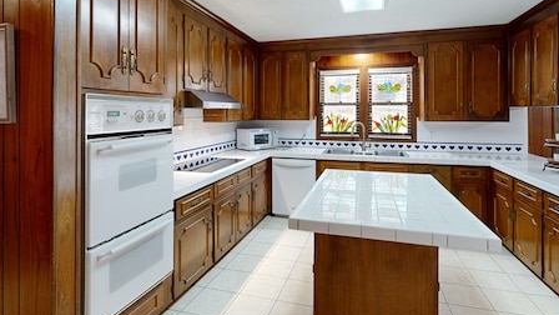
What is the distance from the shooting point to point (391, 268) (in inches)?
66.8

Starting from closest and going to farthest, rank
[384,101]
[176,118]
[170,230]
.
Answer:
[170,230] < [176,118] < [384,101]

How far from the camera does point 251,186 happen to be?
3.84m

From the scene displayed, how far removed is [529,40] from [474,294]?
258cm

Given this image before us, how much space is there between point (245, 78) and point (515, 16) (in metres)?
3.13

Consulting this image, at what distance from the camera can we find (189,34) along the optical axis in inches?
118

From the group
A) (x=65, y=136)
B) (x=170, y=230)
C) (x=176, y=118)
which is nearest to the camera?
(x=65, y=136)

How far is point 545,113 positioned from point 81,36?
4.35 m

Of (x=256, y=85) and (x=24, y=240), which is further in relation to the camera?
(x=256, y=85)

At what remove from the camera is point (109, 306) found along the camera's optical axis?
178 cm

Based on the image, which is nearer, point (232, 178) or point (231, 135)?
point (232, 178)

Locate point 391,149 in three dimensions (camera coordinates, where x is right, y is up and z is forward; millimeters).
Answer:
(1529, 117, 4409)

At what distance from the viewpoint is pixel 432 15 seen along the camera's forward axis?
3278mm

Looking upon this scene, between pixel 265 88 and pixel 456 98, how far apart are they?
2489 millimetres

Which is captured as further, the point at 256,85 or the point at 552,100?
the point at 256,85

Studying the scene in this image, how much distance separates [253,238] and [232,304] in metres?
1.30

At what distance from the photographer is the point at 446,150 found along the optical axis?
4221mm

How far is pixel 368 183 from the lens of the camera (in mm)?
2350

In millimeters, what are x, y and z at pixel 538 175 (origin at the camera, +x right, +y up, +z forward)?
(2136, -146, 2632)

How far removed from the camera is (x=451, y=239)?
130 cm

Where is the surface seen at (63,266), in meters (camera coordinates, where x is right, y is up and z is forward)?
(-0.98, -0.49, 1.53)

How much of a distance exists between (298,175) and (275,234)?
819mm

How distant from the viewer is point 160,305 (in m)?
2.26
